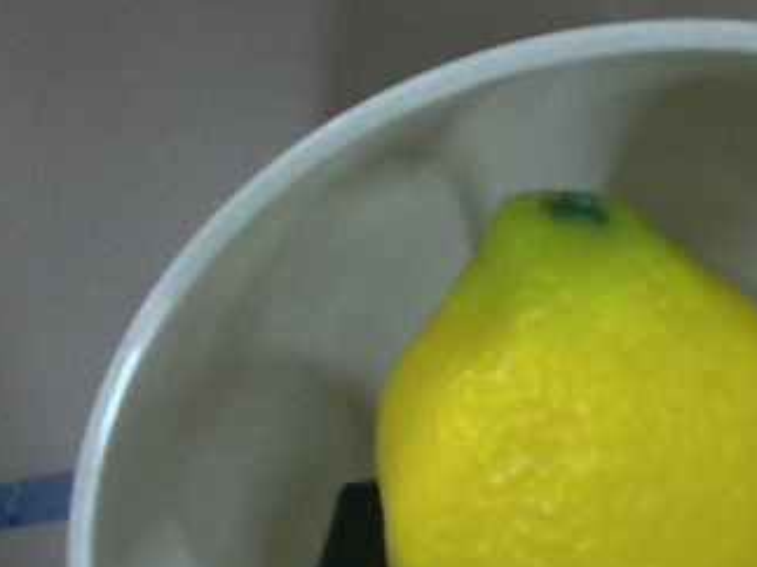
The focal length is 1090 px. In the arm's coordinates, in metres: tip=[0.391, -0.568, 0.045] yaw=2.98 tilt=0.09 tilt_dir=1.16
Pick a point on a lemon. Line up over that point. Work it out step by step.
Lemon: at (612, 474)
Where the gripper would land: (587, 393)
Gap right in the image ~ 0.000 m
Gap up in the image ~ 0.025 m (measured in the arm's xy plane; from this camera angle, the point appears below the landing spot)
Image right, in the arm's axes = (cos(yaw), sin(yaw)) = (cos(2.98), sin(2.98)) = (-0.987, 0.161)
Image up, in the arm's axes = (-sin(yaw), cos(yaw)) = (-0.161, -0.987)
Move = gap right * image right + gap up * image up = 0.000 * (-0.987, 0.161) + 0.025 * (-0.161, -0.987) = (-0.004, -0.025) m
Goal = tip + move = (0.391, -0.568) + (-0.004, -0.025) = (0.387, -0.593) m
Length of the move = sqrt((-0.004)**2 + (-0.025)**2) = 0.025 m
Lined up before the move (within 0.02 m)? 0.025 >= 0.02, so no
